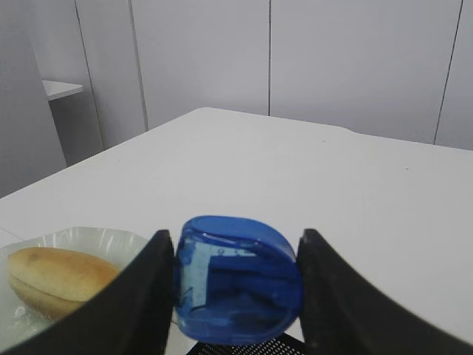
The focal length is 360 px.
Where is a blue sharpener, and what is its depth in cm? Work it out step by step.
Location: (236, 279)
Edge pixels: (174, 280), (301, 280)
Apparent size = 301 - 174 = 127 px
Physical size ≈ 3.6 cm
Distance = focal length * physical size / apparent size = 360 * 3.6 / 127 = 10.2 cm
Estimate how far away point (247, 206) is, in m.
0.553
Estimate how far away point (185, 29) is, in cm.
104.3
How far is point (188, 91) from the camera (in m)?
1.126
